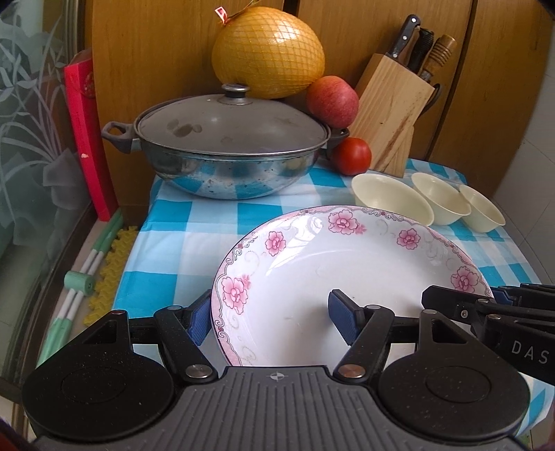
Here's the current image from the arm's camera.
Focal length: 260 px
Tell me the distance from the viewpoint to the red board seen at 88,138. Give it in centimeters.

49.8 cm.

Is the netted pomelo seen at 269,52 less than 52 cm out from the lens? True or false?

True.

Find the depth of the apple seen at 332,100. Give it in centimeters.

32.4 cm.

How much distance separates the camera from pixel 463,342 (centimeters)?

6.3 cm.

Is the lidded steel pan seen at 229,152 in front of pixel 79,222, as seen from the camera? True or false?

True.

